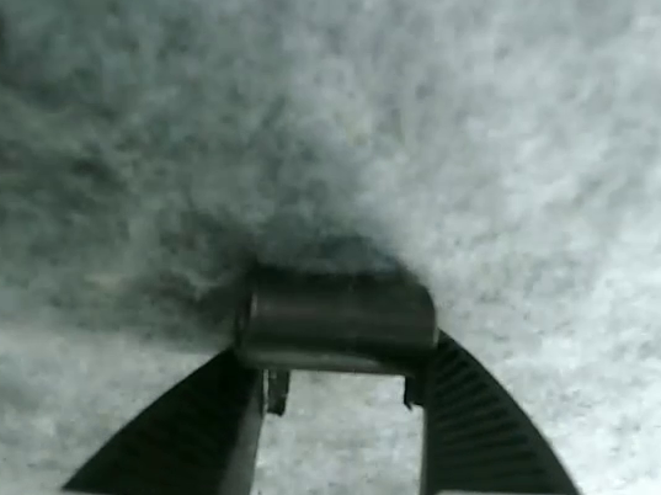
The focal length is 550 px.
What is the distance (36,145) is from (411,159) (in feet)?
0.180

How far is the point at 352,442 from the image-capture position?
14.6 cm

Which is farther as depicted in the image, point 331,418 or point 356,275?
point 331,418

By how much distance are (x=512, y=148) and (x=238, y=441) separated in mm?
65

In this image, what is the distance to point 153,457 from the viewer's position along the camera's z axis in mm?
85

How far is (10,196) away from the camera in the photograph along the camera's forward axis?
84 millimetres

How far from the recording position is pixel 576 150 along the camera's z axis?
0.293 ft

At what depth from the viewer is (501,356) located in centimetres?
12.8

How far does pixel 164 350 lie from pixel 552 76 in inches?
3.39

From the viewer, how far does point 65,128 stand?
0.253 feet

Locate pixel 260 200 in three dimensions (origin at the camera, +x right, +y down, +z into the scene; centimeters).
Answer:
(-1.1, -0.8, 8.9)

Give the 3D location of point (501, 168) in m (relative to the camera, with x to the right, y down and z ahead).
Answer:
(0.028, -0.013, 0.090)

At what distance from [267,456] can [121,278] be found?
0.240ft

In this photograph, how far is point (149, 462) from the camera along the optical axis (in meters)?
0.084

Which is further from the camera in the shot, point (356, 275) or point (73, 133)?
point (356, 275)

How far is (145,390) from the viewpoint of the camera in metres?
0.121

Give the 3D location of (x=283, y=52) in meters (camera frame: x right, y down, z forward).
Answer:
(-0.006, -0.026, 0.073)

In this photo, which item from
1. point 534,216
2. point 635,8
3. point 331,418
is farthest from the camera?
point 331,418

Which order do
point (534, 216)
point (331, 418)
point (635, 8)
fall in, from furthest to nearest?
point (331, 418), point (534, 216), point (635, 8)

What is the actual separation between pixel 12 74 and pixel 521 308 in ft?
0.323

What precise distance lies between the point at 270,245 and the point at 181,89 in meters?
0.032

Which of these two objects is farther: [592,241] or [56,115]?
[592,241]

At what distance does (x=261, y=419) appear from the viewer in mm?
114
